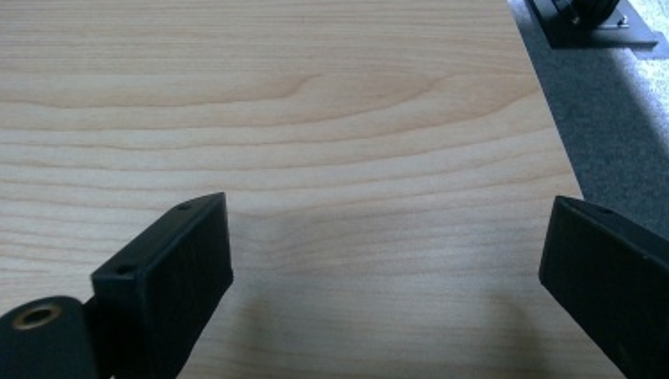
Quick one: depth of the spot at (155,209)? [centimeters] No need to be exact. 13cm
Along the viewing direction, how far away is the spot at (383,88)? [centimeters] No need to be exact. 16cm
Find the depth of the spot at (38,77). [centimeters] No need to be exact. 17cm
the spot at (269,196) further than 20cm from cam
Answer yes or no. No
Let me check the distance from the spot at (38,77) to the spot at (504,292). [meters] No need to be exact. 0.20m
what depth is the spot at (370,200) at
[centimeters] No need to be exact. 13cm
